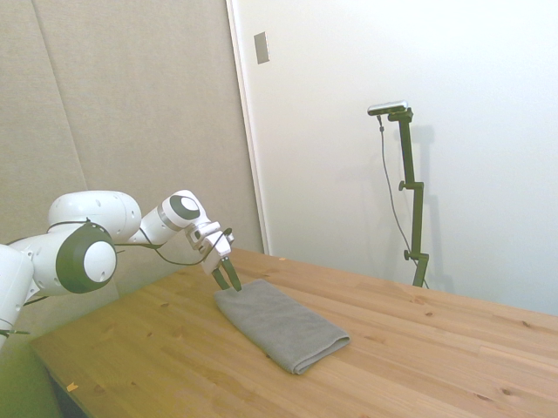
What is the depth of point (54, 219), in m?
0.625
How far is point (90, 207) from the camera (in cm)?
64.9
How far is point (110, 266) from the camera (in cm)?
59.8
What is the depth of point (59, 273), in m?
0.540
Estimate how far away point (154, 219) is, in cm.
94.2
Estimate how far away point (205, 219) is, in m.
1.028
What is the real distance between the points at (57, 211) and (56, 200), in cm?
2.5
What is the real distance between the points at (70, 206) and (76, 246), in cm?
11.4
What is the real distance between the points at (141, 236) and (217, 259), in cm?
21.0
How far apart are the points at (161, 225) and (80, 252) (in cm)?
39.0
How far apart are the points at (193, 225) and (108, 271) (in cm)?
41.9
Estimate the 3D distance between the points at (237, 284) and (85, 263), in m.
0.467
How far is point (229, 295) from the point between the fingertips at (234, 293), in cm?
4.0
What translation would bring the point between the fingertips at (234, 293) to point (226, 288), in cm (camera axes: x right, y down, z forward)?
-3.1, -0.4, 3.7
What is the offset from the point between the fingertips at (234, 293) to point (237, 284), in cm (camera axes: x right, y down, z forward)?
1.2, -3.3, -3.7
